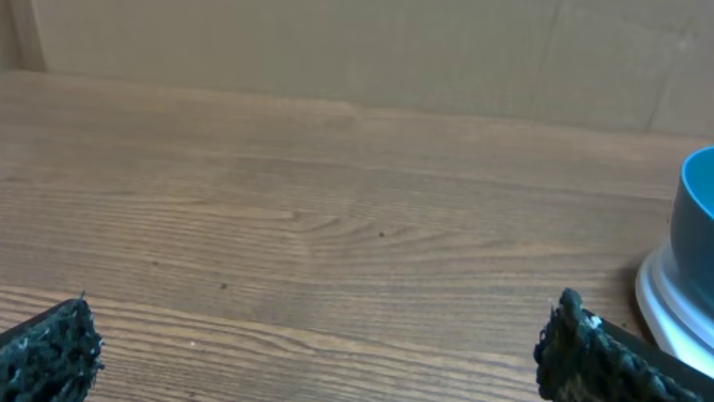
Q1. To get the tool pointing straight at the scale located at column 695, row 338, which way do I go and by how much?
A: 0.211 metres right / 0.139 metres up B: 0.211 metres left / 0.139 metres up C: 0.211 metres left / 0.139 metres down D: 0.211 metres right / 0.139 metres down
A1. D

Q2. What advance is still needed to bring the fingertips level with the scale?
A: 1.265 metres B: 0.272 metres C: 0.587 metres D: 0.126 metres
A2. D

